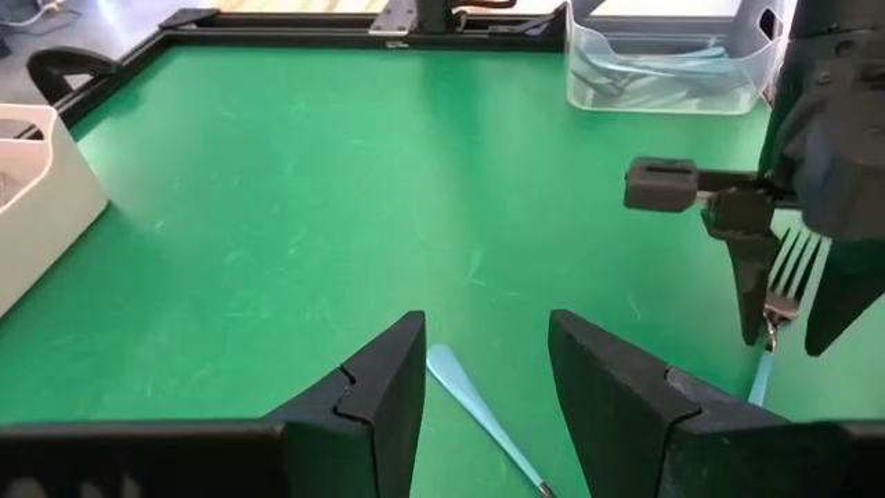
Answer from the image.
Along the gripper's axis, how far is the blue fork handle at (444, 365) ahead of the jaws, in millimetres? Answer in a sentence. Projected onto the approach axis, the distance from the fingertips to the blue fork handle at (444, 365) comes to 135 millimetres.
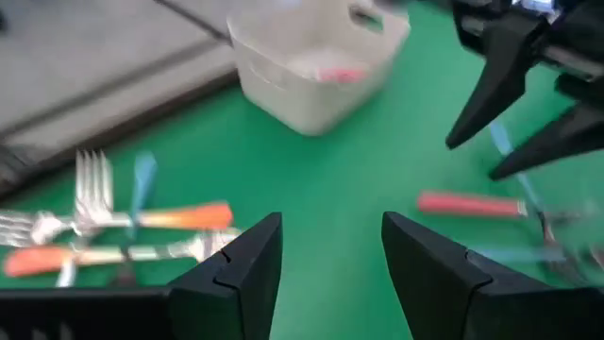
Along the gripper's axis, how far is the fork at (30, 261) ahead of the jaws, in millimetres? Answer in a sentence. Projected onto the approach axis, the distance from the fingertips to the fork at (30, 261) comes to 94 millimetres.
